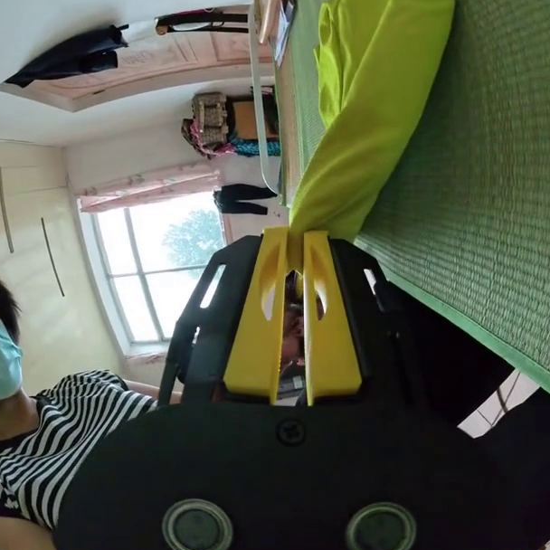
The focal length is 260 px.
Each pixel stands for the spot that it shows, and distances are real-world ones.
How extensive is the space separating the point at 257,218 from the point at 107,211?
176.0 centimetres

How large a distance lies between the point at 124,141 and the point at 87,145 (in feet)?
1.62

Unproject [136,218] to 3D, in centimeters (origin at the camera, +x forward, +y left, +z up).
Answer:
(282.7, 170.8, 63.9)

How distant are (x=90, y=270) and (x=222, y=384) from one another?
3713mm

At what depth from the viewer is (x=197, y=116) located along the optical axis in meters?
1.78

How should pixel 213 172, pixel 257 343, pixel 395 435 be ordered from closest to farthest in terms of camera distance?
pixel 395 435
pixel 257 343
pixel 213 172

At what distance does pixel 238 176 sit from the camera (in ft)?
8.58

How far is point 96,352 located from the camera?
302.4 centimetres

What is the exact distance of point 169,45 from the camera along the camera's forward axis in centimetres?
99.4

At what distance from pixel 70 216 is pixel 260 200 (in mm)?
2339

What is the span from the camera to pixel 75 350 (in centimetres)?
261.9

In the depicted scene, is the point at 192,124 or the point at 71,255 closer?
the point at 192,124

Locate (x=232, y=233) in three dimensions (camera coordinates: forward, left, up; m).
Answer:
(2.917, 0.492, 0.468)

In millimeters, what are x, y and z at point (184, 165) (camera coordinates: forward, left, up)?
(2434, 965, 1111)

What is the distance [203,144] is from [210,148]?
7.4cm

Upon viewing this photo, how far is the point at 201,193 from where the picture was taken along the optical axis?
2587mm

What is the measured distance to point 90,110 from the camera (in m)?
1.45

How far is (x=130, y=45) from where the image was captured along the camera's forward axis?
2.849ft

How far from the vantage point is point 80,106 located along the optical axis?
4.500ft

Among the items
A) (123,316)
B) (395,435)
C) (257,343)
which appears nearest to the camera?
(395,435)

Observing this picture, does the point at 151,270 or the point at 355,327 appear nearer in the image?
the point at 355,327

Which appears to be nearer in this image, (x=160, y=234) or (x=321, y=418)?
(x=321, y=418)

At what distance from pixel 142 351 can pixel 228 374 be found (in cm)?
419.2
